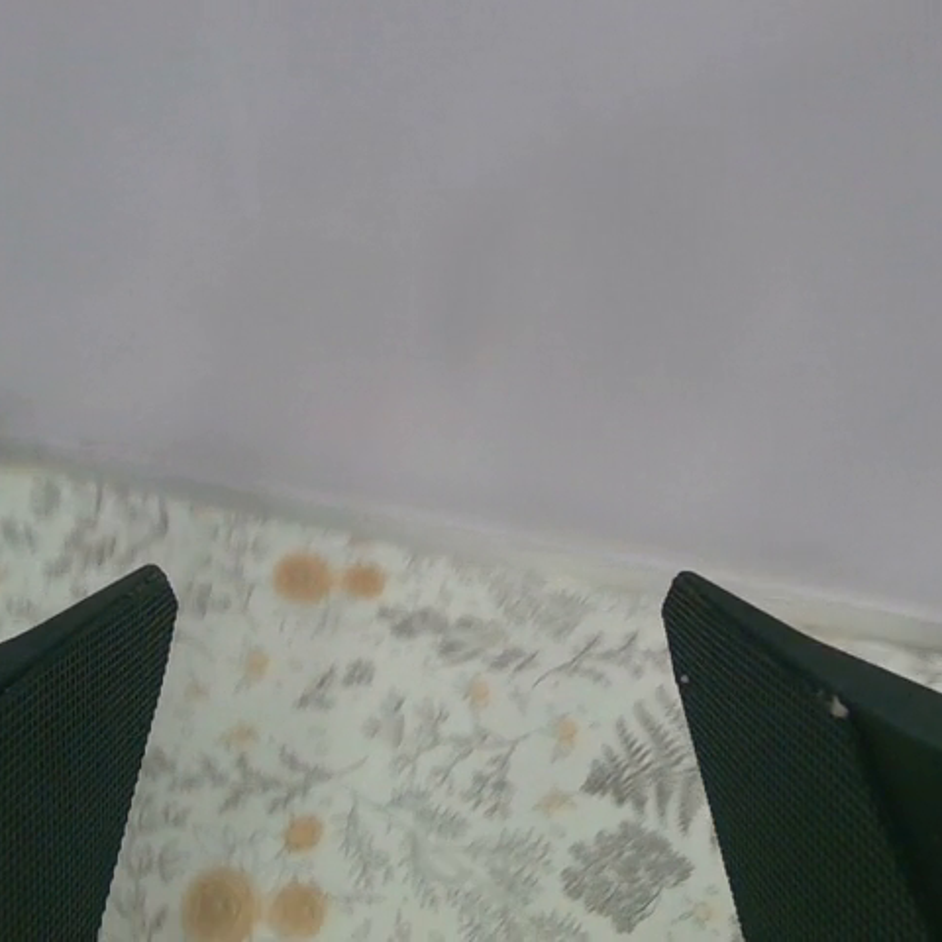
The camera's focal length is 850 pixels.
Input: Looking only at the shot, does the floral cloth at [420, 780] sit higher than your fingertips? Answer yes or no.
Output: no
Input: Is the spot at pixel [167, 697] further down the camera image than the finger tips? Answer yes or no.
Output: yes
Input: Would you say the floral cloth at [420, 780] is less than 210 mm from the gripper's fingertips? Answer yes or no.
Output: no
